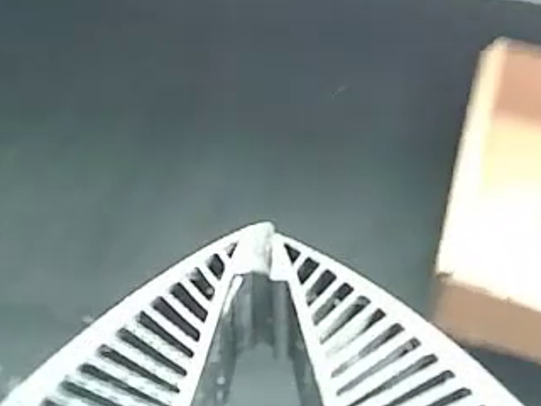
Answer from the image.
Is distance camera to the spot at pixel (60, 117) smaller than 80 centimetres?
Yes.
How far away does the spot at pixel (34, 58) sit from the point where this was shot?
43.5 centimetres, roughly.
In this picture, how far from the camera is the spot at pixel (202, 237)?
That's 35.8 centimetres.
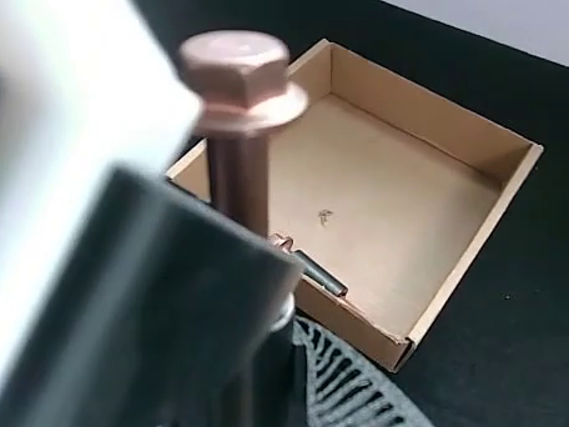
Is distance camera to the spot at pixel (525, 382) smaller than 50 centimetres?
Yes.
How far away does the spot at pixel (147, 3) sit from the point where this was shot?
47.0 centimetres, roughly.
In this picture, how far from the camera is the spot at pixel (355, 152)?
That's 37.5 centimetres.
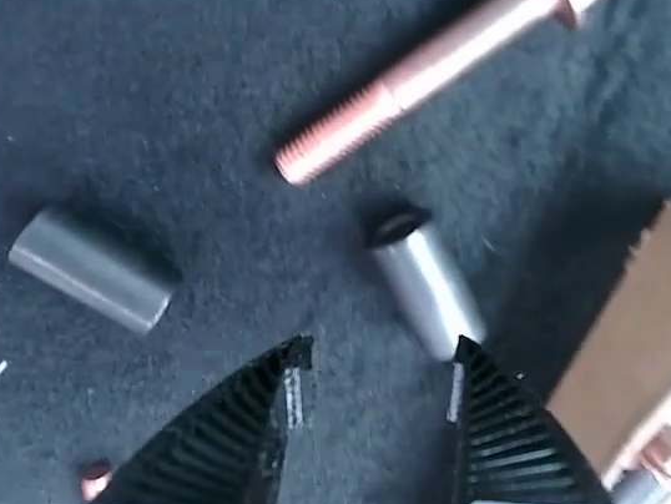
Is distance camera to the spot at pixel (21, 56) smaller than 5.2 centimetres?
No.
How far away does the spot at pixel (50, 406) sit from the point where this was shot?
16.4 centimetres, roughly.
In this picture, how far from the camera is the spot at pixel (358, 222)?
That's 14.6 centimetres.
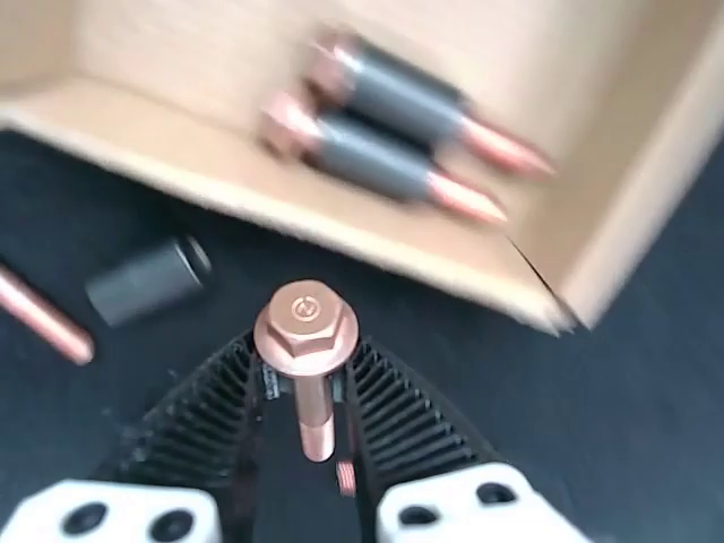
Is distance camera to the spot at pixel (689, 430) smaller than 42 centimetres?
Yes.
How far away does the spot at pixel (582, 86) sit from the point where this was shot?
12.9 centimetres, roughly.
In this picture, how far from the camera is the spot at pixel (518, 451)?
That's 20.1 centimetres.
